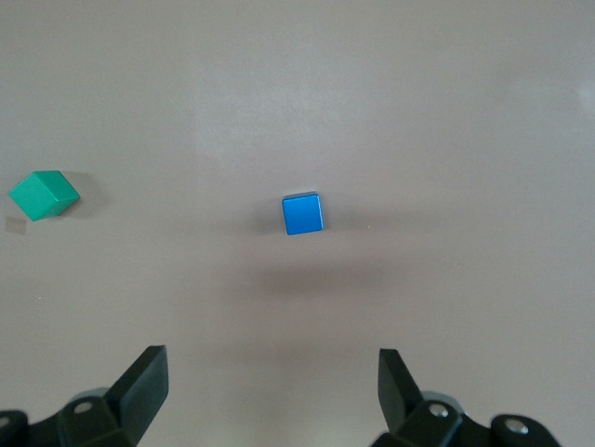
The blue cube at (302, 213) is roughly 5.1 cm across.
The image puts the blue cube at (302, 213) at a depth of 48.2 cm.
